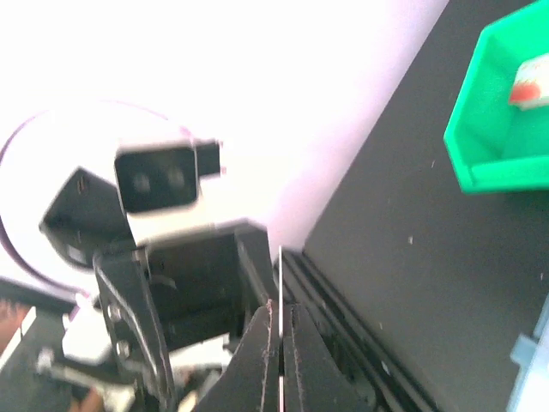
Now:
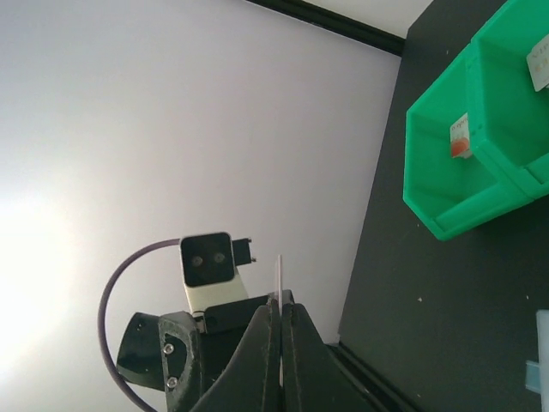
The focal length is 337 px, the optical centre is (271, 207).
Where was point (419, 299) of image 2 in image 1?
[410, 240]
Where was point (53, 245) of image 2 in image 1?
out of view
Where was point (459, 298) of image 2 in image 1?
[458, 253]
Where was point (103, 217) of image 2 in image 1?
[67, 52]
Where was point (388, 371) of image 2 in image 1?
[352, 295]
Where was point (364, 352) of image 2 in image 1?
[329, 270]
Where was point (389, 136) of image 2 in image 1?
[425, 52]
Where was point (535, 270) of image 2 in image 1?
out of view
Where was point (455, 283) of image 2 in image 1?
[458, 237]
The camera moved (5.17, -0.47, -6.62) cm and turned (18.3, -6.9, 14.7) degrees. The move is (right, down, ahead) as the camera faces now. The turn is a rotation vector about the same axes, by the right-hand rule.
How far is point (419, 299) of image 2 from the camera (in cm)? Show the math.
In image 1: (410, 240)
Lens distortion: small
Corrected for the turn = (410, 240) rotated by (-18.3, 6.9, -14.7) degrees = (492, 312)
Shift in x = 492 − 419 = 73 px
Pixels from centre = 492 − 271 = 221 px
Depth = (focal length × move right − pixels from centre × move ahead) ÷ shift = (337 × 5.17 − 221 × (-6.62)) ÷ 73 = (1742.29 − (-1463.02)) ÷ 73 = 3205.31 ÷ 73 = 43.9 cm
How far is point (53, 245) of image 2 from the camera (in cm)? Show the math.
In image 1: out of view, so can't triangulate
Depth by eye ≈ 66.0 cm
